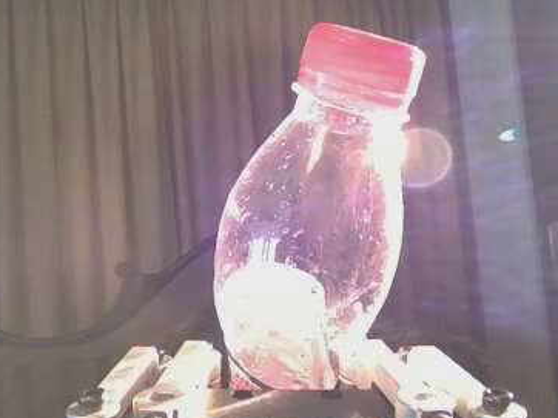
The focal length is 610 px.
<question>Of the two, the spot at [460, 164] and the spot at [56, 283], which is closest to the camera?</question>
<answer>the spot at [56, 283]</answer>
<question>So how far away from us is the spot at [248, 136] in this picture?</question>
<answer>approximately 2.93 m</answer>
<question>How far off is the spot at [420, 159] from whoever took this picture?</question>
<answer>approximately 3.12 m</answer>
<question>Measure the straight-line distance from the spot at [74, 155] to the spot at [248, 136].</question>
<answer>approximately 0.83 m</answer>
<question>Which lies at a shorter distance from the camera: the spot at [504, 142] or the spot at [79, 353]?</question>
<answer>the spot at [79, 353]</answer>
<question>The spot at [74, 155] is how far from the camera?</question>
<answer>approximately 2.73 m</answer>
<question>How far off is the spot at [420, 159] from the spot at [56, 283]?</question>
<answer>approximately 1.87 m</answer>
